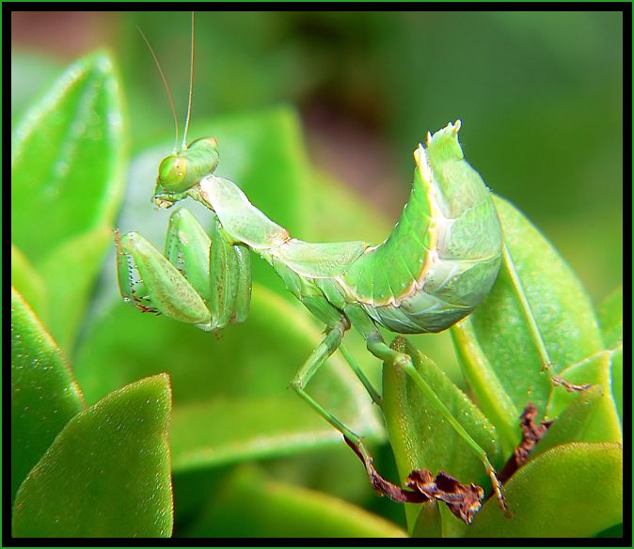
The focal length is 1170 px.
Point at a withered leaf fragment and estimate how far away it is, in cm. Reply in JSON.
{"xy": [426, 489], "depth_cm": 7.1}
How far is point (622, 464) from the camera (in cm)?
7.1
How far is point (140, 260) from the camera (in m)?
0.087
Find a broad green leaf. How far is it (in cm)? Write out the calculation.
Position in the image: (228, 382)
Endpoints: (81, 351), (374, 413)
Apparent span = √((374 − 81)² + (413 − 351)²) = 299 px
True span ≈ 2.3 cm
Depth = focal length × true span / apparent span = 1170 × 2.3 / 299 = 9.0 cm
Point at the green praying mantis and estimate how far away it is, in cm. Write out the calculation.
Position in the image: (330, 272)
Endpoints: (119, 245), (496, 275)
Apparent span = √((496 − 119)² + (275 − 245)²) = 378 px
True span ≈ 2.8 cm
Depth = focal length × true span / apparent span = 1170 × 2.8 / 378 = 8.7 cm
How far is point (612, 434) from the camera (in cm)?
7.4
